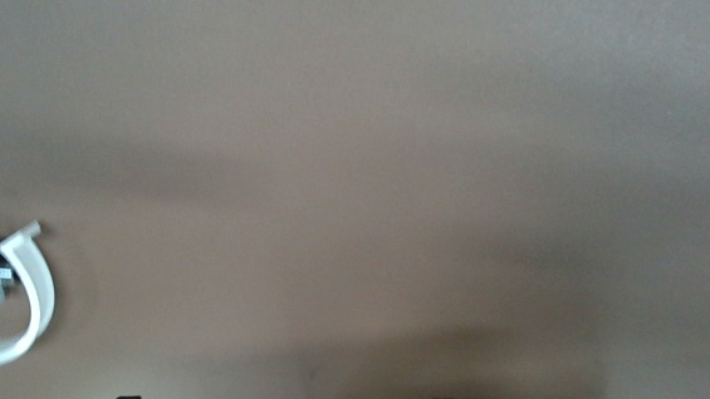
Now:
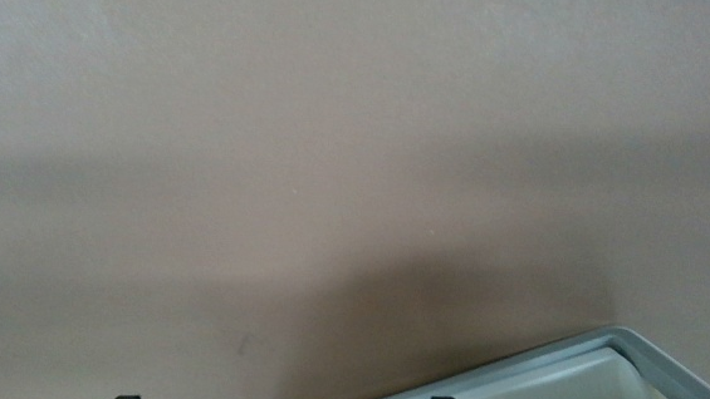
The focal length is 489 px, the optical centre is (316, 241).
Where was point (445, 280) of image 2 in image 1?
[482, 353]
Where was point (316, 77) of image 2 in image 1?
[423, 197]
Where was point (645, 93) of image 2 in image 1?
[674, 253]
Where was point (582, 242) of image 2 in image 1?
[594, 345]
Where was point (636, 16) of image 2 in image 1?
[684, 199]
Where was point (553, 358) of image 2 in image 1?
out of view
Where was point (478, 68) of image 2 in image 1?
[551, 213]
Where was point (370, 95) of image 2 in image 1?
[461, 218]
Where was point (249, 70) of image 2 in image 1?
[372, 184]
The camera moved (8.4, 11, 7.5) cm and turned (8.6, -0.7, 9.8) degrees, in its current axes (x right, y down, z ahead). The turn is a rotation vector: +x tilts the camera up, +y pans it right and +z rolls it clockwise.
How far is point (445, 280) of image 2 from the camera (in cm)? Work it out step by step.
Match in image 1: (482, 353)
Lens distortion: small
Corrected for the turn = (482, 353) rotated by (-8.6, 0.7, -9.8) degrees = (520, 401)
Disparity in y = 401 - 280 = 121 px
Pixels from centre = 401 - 241 = 160 px
Depth = (focal length × move down - pixels from centre × move ahead) / disparity = (489 × 11 - 160 × 7.5) / 121 = (5379 - 1200) / 121 = 4179 / 121 = 34.5 cm
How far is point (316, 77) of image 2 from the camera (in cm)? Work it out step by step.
Match in image 1: (423, 197)
Lens distortion: small
Corrected for the turn = (423, 197) rotated by (-8.6, 0.7, -9.8) degrees = (426, 252)
Disparity in y = 252 - 77 = 175 px
Pixels from centre = 252 - 241 = 11 px
Depth = (focal length × move down - pixels from centre × move ahead) / disparity = (489 × 11 - 11 × 7.5) / 175 = (5379 - 82.5) / 175 = 5296.5 / 175 = 30.3 cm
